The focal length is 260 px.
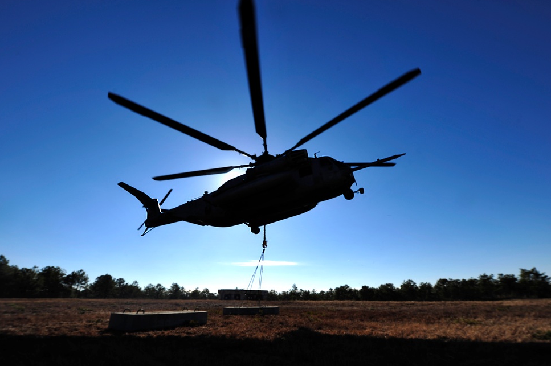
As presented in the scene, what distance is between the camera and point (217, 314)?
27329 mm

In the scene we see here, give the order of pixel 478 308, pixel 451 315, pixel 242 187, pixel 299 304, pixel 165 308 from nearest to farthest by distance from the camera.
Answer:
pixel 242 187
pixel 451 315
pixel 478 308
pixel 165 308
pixel 299 304

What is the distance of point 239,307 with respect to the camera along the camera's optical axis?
27.7 metres

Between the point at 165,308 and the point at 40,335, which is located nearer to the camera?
the point at 40,335

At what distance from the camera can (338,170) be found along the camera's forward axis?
13.0m

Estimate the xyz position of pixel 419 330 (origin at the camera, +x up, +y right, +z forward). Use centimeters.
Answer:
(-822, 801, 1467)

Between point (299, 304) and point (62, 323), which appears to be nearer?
point (62, 323)

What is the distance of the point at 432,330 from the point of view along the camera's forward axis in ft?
48.2

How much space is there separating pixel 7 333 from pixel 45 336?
5.01 ft

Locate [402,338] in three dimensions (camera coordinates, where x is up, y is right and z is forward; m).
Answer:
(-7.29, 5.96, 12.38)

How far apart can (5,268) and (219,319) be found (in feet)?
52.9

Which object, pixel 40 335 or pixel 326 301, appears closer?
pixel 40 335

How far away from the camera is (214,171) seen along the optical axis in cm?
1313

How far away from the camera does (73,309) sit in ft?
101

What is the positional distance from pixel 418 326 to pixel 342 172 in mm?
12022

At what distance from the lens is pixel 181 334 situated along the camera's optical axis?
47.7 feet

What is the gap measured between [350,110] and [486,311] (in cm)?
2935

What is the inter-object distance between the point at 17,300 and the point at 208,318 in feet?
125

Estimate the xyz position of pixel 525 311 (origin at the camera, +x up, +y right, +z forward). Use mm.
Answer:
(-10914, 21202, 22484)

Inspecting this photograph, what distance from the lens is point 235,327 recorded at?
1728 centimetres

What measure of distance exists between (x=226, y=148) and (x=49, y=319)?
20196 millimetres

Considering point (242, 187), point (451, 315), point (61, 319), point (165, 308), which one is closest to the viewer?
point (242, 187)

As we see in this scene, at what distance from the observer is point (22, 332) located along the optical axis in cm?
1313
